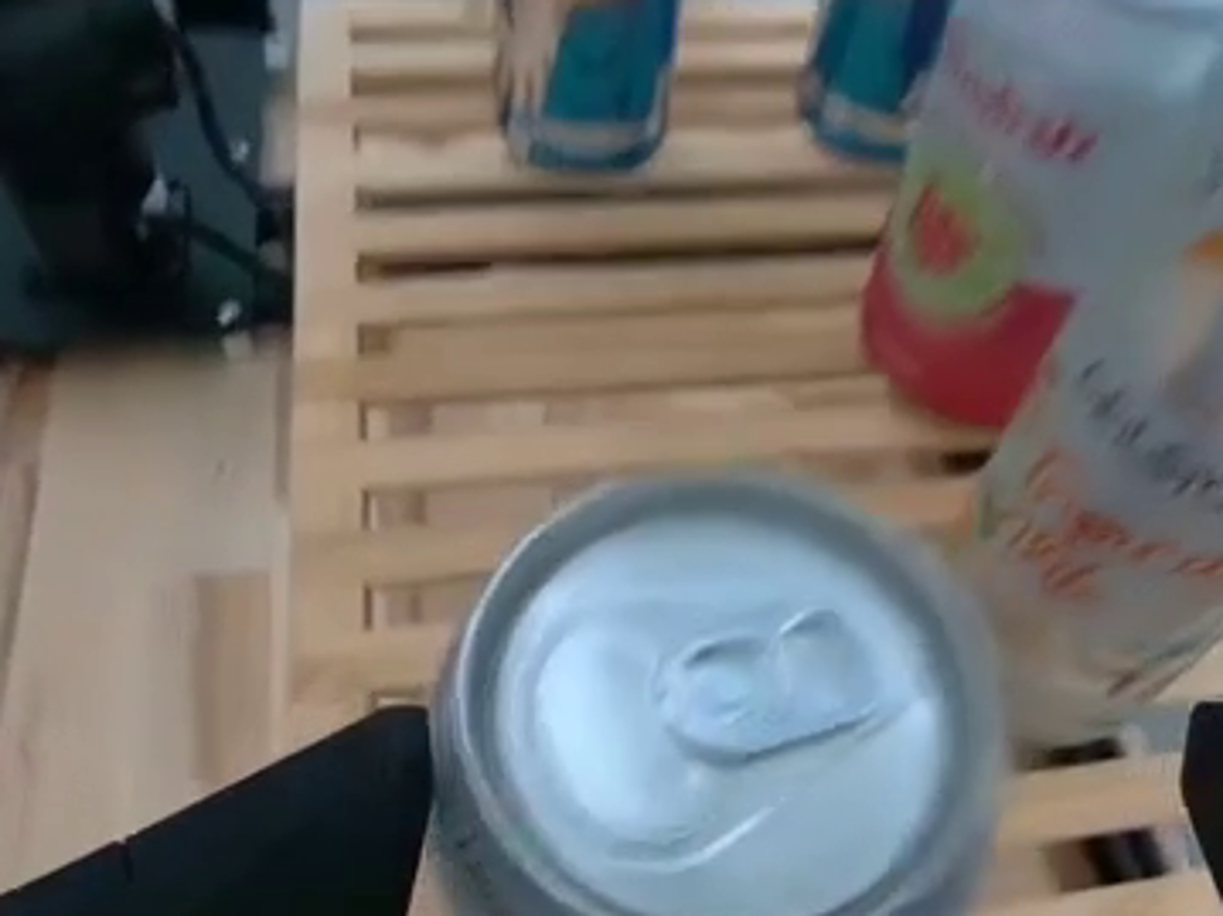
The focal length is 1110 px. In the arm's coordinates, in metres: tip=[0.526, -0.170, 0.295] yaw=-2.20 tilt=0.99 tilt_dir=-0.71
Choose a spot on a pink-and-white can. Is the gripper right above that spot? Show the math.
Pink-and-white can: at (723, 801)
Going straight down, the gripper lands at: (821, 740)
Error right in the image ≈ -0.010 m
Error up in the image ≈ -0.007 m
Image right, in the arm's axes = (cos(yaw), sin(yaw)) = (cos(-2.20), sin(-2.20)) = (-0.589, -0.808)
Image up, in the arm's axes = (-sin(yaw), cos(yaw)) = (0.808, -0.589)
Move = error right · image right + error up · image up = -0.010 · (-0.589, -0.808) + (-0.007) · (0.808, -0.589) = (0.000, 0.012) m
Target = tip + move = (0.526, -0.170) + (0.000, 0.012) = (0.526, -0.158) m
Distance to move = √(0.000² + 0.012²) = 0.012 m
Lined up (within 0.02 m)? 0.012 < 0.02, so yes
